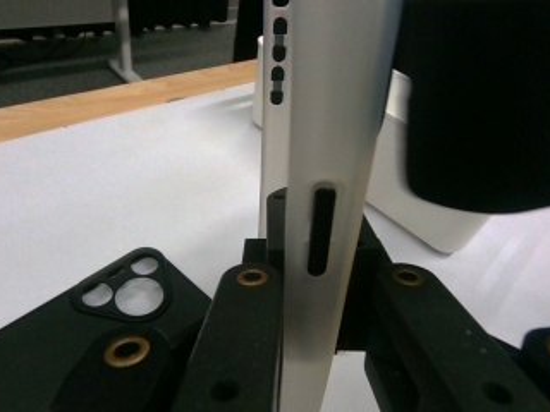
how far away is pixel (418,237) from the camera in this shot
341 mm
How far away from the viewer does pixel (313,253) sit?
73 mm
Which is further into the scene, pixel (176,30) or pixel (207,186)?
pixel (176,30)
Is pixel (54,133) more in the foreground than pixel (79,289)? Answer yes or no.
no
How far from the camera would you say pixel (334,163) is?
62 mm
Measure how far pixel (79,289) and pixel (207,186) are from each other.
145 mm
